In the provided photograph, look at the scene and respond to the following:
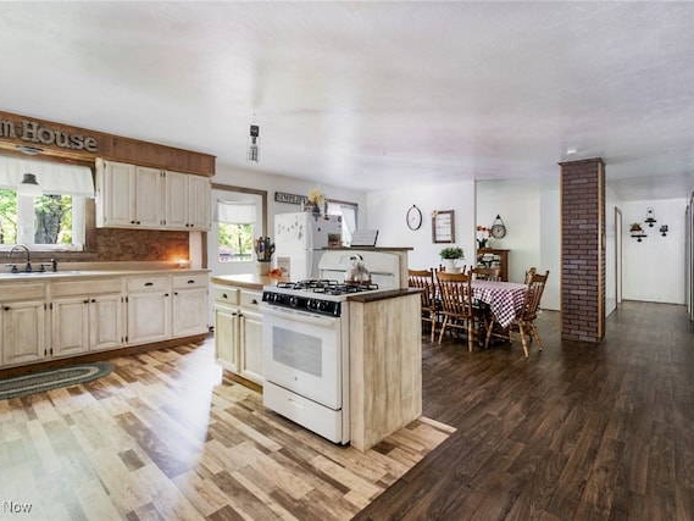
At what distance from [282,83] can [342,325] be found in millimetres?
1767

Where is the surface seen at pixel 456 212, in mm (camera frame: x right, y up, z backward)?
(1944, 842, -6558)

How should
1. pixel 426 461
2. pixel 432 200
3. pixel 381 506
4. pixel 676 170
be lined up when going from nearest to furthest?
1. pixel 381 506
2. pixel 426 461
3. pixel 676 170
4. pixel 432 200

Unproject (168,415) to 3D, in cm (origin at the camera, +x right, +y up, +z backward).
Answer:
(-126, -109, -266)

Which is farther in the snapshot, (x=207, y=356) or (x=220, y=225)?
(x=220, y=225)

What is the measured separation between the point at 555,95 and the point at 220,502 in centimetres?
338

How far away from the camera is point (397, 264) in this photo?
2.55m

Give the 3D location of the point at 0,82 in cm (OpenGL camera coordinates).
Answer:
(-250, 129, -274)

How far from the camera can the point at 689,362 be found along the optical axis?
3742 millimetres

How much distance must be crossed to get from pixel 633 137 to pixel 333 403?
397 cm

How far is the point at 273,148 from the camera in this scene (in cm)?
441

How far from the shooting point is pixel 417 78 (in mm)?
2565

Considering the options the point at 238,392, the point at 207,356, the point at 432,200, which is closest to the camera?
the point at 238,392

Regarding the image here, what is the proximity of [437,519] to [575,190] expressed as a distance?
4478mm

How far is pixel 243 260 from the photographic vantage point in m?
5.74

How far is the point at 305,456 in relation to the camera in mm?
2130

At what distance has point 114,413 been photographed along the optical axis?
2.71 meters

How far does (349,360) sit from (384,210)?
225 inches

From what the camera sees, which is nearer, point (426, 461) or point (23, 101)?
point (426, 461)

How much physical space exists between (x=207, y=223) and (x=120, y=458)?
324cm

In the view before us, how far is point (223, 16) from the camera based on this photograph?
1.91 metres

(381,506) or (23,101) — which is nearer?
(381,506)

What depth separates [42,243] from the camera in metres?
4.07
